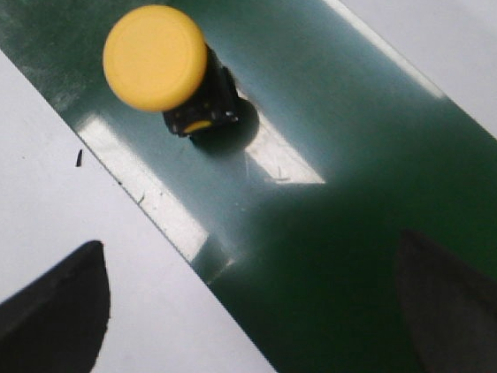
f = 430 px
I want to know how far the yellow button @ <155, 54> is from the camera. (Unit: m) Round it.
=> 0.14 m
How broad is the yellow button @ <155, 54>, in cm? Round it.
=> 3 cm
